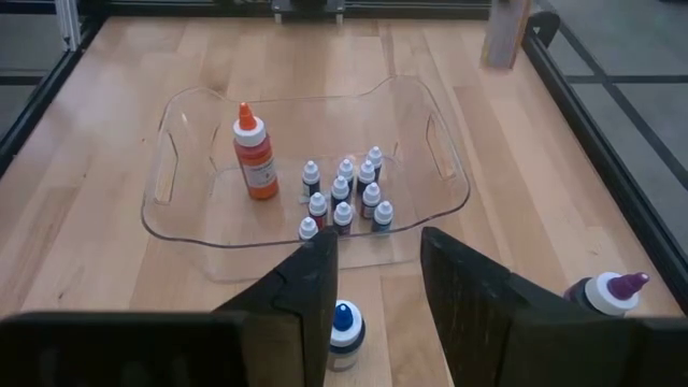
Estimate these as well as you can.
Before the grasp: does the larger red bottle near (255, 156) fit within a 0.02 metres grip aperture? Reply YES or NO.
NO
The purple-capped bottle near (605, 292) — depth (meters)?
0.253
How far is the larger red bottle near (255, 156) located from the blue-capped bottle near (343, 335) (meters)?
0.186
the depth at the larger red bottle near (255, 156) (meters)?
0.334
